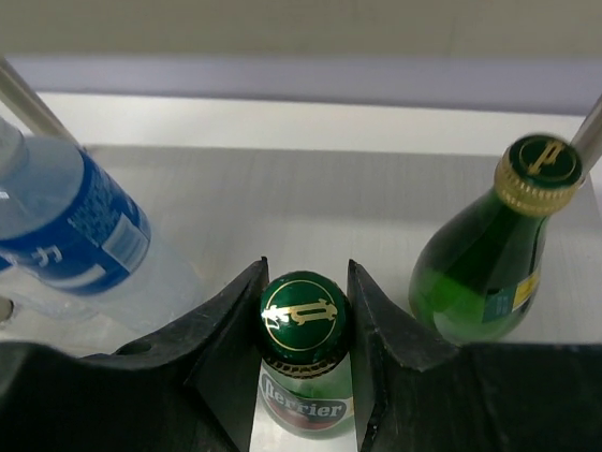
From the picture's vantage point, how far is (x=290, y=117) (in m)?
0.491

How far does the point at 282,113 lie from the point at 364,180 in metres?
0.175

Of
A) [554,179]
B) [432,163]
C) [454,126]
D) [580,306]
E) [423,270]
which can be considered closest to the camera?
[554,179]

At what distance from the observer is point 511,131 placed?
1.477 ft

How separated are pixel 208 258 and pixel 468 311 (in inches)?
8.36

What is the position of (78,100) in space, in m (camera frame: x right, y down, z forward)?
(-0.290, -0.165, 0.561)

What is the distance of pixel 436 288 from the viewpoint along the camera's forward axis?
221 millimetres

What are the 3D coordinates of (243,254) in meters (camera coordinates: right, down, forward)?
(-0.047, 0.023, 0.348)

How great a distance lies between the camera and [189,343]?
7.8 cm

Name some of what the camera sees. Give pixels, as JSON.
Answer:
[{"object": "green Perrier bottle", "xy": [305, 401]}]

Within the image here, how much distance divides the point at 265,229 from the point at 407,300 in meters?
0.129

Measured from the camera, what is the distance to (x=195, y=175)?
39.3 centimetres

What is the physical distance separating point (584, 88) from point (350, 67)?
253mm

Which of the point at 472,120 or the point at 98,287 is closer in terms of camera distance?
the point at 98,287

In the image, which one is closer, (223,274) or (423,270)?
(423,270)

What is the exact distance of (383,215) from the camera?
349mm

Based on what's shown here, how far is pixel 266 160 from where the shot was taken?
0.392 m

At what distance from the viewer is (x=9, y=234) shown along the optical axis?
0.616 ft
